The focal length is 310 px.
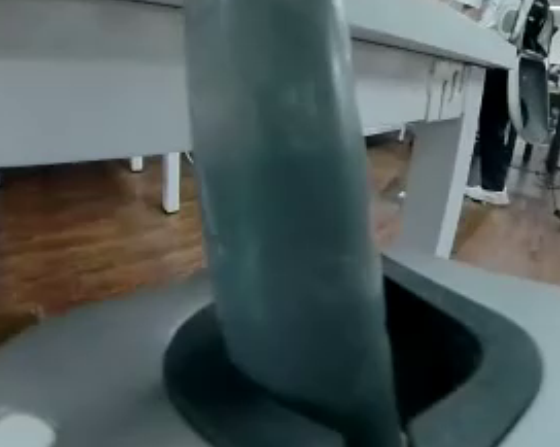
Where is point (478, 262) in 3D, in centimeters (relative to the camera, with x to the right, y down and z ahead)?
(75.5, 20.3, 112.9)

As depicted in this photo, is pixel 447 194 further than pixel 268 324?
Yes

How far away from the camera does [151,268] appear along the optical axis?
104.6cm

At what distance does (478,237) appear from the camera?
1.282 meters

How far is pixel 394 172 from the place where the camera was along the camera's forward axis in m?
1.958

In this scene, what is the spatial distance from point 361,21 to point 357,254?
76 millimetres

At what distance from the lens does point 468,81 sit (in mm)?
220

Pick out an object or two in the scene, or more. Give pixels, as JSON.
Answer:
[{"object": "broom handle", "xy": [274, 130]}]

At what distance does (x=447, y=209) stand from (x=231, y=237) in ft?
0.919

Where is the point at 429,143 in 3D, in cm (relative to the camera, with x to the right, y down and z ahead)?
(14.4, -7.1, 27.4)

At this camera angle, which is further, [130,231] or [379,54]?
[130,231]

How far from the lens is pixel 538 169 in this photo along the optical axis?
2098 mm

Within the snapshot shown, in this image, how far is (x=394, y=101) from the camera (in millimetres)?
167

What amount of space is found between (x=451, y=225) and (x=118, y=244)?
110.6 centimetres

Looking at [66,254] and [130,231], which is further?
[130,231]

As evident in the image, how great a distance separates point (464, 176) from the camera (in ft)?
0.917

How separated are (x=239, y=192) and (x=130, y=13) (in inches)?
2.24

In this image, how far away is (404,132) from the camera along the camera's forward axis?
9.021ft
